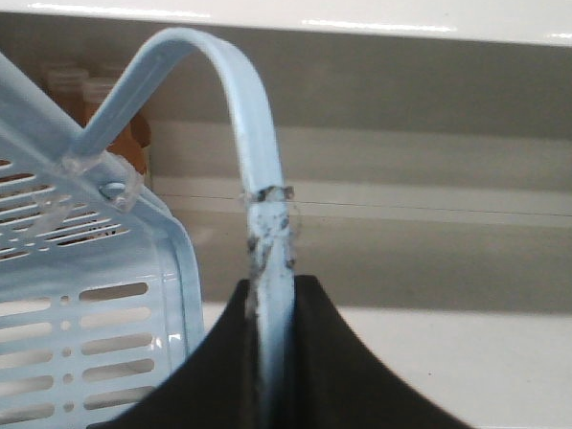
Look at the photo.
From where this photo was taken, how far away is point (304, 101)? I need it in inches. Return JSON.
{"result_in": 23.4}
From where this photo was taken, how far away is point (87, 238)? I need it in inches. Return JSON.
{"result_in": 11.5}
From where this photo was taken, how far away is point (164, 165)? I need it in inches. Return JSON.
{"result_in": 24.4}
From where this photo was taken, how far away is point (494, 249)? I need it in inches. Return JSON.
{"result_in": 24.2}
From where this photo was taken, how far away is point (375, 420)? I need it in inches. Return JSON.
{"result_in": 2.5}
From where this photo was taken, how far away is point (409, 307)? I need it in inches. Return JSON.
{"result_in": 19.4}
